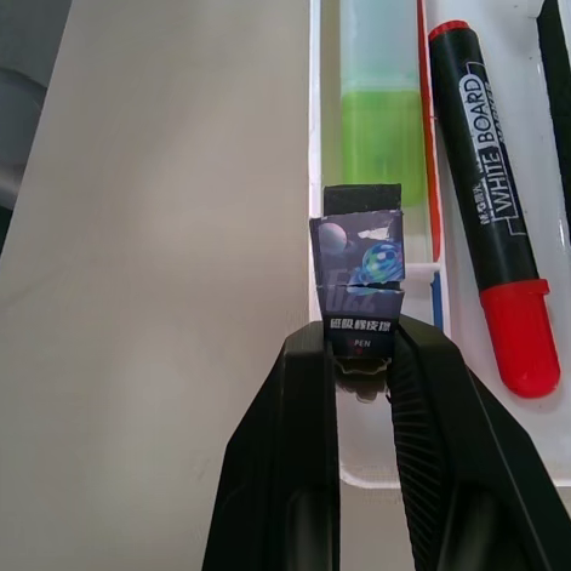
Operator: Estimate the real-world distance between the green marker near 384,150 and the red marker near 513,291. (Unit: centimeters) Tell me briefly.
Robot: ~5.7 cm
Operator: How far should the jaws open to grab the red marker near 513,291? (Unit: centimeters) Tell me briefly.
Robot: Approximately 1.7 cm.
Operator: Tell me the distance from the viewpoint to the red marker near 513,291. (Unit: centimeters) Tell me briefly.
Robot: 14.0 cm or so.
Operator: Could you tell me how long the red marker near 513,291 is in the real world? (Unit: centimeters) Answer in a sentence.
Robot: I'd say 12.3 cm.
